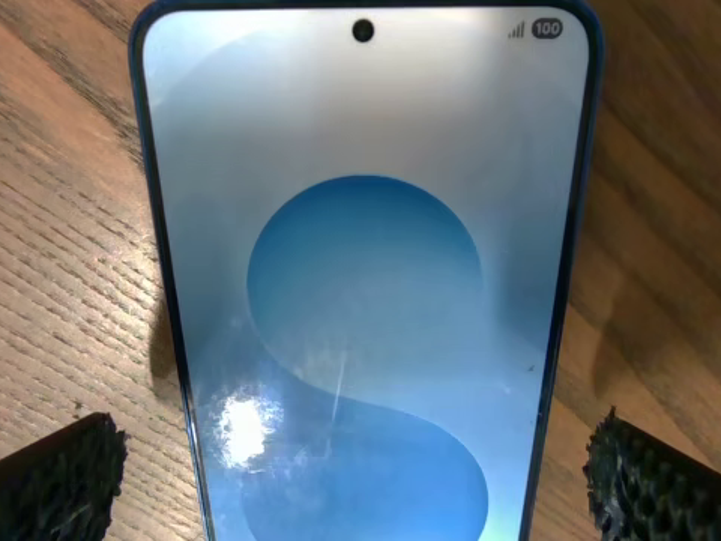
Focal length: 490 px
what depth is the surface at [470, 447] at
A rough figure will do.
Approximately 4 inches.
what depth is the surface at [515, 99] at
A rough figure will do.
Approximately 3 inches.
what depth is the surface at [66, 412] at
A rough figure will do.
Approximately 4 inches.
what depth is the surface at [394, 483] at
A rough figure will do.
Approximately 4 inches.
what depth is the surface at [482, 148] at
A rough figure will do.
Approximately 3 inches.
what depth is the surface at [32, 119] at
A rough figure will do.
Approximately 3 inches.
